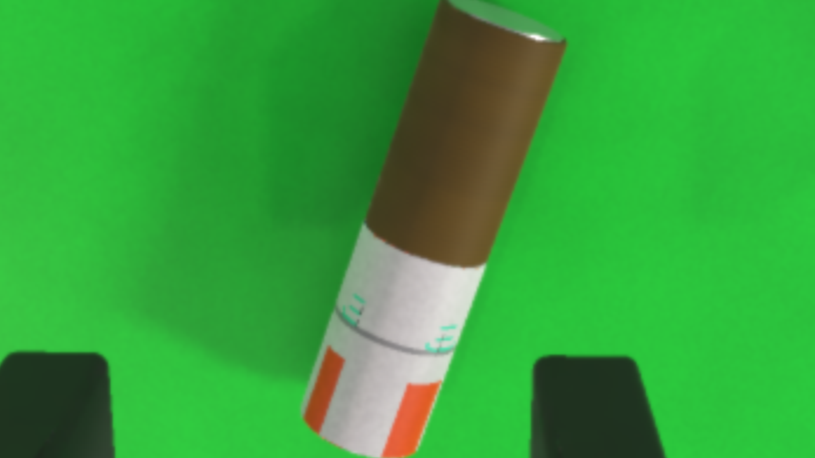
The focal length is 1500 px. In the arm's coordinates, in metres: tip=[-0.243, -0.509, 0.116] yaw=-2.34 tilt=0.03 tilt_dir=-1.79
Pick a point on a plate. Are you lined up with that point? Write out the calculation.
Plate: at (724, 184)
Going straight down, the gripper lands at: (337, 326)
Error right in the image ≈ 0.044 m
Error up in the image ≈ 0.013 m
Image right, in the arm's axes = (cos(yaw), sin(yaw)) = (cos(-2.34), sin(-2.34)) = (-0.696, -0.718)
Image up, in the arm's axes = (-sin(yaw), cos(yaw)) = (0.718, -0.696)
Move = error right · image right + error up · image up = 0.044 · (-0.696, -0.718) + 0.013 · (0.718, -0.696) = (-0.021, -0.041) m
Goal = tip + move = (-0.243, -0.509) + (-0.021, -0.041) = (-0.264, -0.550) m
Length of the move = √((-0.021)² + (-0.041)²) = 0.046 m
Lined up (within 0.02 m)? 0.046 ≥ 0.02, so no
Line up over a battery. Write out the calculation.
Battery: at (430, 226)
Going straight down, the gripper lands at: (337, 326)
Error right in the image ≈ 0.010 m
Error up in the image ≈ 0.013 m
Image right, in the arm's axes = (cos(yaw), sin(yaw)) = (cos(-2.34), sin(-2.34)) = (-0.696, -0.718)
Image up, in the arm's axes = (-sin(yaw), cos(yaw)) = (0.718, -0.696)
Move = error right · image right + error up · image up = 0.010 · (-0.696, -0.718) + 0.013 · (0.718, -0.696) = (0.002, -0.016) m
Goal = tip + move = (-0.243, -0.509) + (0.002, -0.016) = (-0.241, -0.525) m
Length of the move = √(0.002² + (-0.016)²) = 0.016 m
Already lined up (within 0.02 m)? 0.016 < 0.02, so yes
